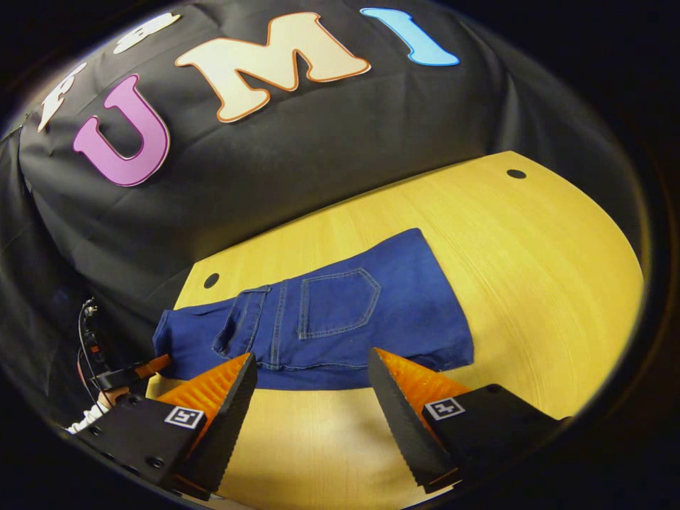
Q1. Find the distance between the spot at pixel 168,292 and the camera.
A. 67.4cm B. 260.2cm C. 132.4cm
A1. A.

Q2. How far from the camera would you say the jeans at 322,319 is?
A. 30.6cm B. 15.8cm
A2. A.

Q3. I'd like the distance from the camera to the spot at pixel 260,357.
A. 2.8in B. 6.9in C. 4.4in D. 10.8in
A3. D.

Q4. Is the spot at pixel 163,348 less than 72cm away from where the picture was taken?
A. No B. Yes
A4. B.

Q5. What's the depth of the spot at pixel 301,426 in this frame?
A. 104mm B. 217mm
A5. B.

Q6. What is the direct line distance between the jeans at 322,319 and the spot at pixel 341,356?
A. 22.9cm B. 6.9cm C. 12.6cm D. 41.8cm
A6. B.

